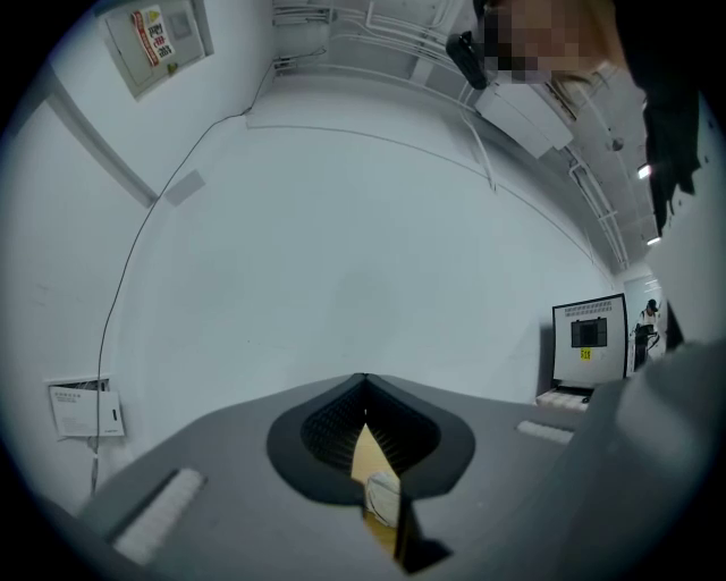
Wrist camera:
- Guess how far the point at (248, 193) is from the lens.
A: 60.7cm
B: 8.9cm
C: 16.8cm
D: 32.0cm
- A
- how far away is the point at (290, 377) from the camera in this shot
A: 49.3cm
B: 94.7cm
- A
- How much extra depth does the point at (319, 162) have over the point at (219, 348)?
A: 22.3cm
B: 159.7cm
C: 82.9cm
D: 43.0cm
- A
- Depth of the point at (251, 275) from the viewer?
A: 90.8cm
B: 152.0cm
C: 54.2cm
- C
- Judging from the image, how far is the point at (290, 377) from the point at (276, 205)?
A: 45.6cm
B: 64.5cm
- B
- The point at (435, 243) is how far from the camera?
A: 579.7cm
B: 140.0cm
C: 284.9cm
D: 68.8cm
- D
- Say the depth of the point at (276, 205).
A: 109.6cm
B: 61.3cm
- B
